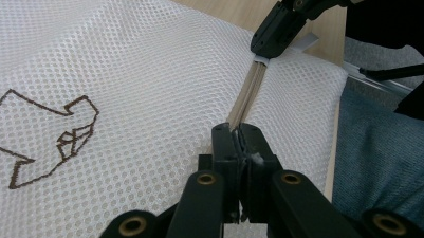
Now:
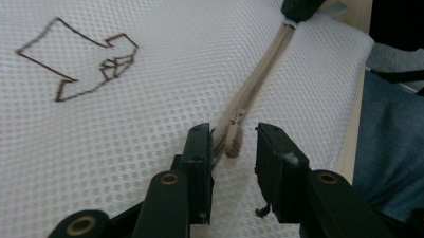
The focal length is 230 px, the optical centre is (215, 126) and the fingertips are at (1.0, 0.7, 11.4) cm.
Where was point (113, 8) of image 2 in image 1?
[72, 69]
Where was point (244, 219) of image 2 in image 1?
out of view
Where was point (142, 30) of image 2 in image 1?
[104, 88]
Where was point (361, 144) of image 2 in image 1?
[344, 169]
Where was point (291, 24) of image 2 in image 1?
[262, 62]
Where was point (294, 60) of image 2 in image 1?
[269, 101]
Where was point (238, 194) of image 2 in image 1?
out of view
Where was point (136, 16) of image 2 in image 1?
[98, 73]
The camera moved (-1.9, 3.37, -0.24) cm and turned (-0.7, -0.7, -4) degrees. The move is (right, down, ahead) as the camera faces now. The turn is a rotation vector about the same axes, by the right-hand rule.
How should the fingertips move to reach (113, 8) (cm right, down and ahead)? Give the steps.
Same point in image 1: (72, 69)
Lens distortion: small
With the camera's turn undone = (72, 69) rotated by (0.7, 0.7, 4) degrees = (80, 57)
Parallax in y = 57 − 8 = 49 px
Pixels from centre = 57 − 126 = -69 px
Depth = (focal length × move down − pixels from centre × move ahead) ÷ parallax = (230 × 3.37 − (-69) × (-0.24)) ÷ 49 = (775.1 − 16.56) ÷ 49 = 758.54 ÷ 49 = 15.5 cm
Right of the camera = (x − centre x) × depth ÷ focal length = (113 − 215) × 15.5 ÷ 230 = -6.9 cm
Down from the camera = (y − centre y) × depth ÷ focal length = (8 − 126) × 15.5 ÷ 230 = -8.0 cm
From the fingertips = (right, down, depth) − fingertips = (-6.9, -8.0, 15.5) − (1.0, 0.7, 11.4) = (-7.9, -8.7, 4.1) cm
If I closed now, would that point be between the fingertips? no
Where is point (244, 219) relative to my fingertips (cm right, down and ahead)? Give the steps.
Same point in image 1: out of view, so can't triangulate
Depth by eye ≈ 11.7 cm
Right of the camera = (x − centre x) × depth ÷ focal length = (244 − 215) × 11.7 ÷ 230 = 1.5 cm
Down from the camera = (y − centre y) × depth ÷ focal length = (219 − 126) × 11.7 ÷ 230 = 4.7 cm
From the fingertips = (right, down, depth) − fingertips = (1.5, 4.7, 11.7) − (1.0, 0.7, 11.4) = (0.5, 4.0, 0.3) cm
If I closed now, would that point be between the fingertips? no
